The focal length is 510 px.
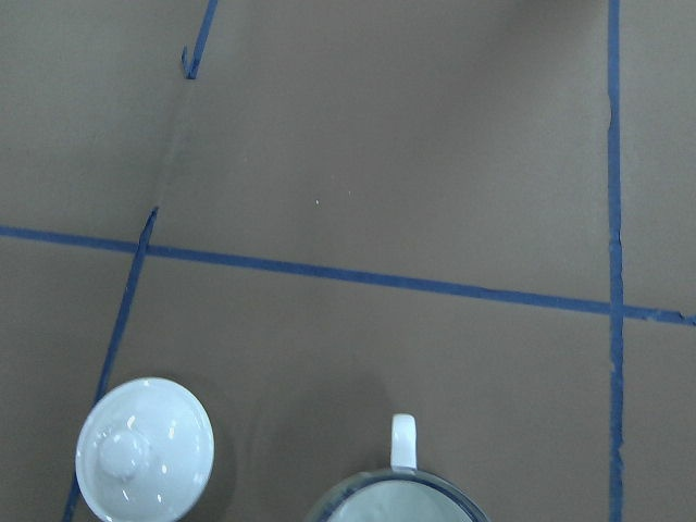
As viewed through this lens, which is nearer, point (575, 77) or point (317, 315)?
point (317, 315)

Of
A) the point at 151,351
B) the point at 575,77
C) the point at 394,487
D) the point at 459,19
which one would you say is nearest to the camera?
the point at 394,487

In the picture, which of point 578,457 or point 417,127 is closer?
point 578,457

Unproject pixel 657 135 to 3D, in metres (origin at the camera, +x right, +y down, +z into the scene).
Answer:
(0.265, -0.110, 0.432)

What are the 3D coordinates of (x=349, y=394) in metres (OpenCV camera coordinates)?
(0.001, 0.101, 0.393)

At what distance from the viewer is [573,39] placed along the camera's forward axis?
46.9 centimetres

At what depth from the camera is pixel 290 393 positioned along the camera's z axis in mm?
397

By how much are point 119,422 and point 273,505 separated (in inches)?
5.15

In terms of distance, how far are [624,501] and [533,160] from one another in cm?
27.2

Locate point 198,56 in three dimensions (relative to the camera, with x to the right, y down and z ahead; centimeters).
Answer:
(-15.0, -20.8, 50.5)

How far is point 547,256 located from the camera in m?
0.410

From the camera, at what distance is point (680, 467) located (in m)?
0.356

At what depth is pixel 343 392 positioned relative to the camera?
15.50 inches

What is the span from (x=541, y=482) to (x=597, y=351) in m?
0.106

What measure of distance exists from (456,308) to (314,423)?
143mm

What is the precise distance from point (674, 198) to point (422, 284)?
0.219 m

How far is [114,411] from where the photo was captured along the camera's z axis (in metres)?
0.384

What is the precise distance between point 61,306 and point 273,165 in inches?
8.71

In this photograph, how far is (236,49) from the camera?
1.651ft

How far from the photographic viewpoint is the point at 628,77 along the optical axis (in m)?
0.452

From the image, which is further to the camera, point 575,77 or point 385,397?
point 575,77

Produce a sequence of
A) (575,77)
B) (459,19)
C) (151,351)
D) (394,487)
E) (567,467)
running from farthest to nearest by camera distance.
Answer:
(459,19) → (575,77) → (151,351) → (567,467) → (394,487)

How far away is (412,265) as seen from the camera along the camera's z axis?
0.419m
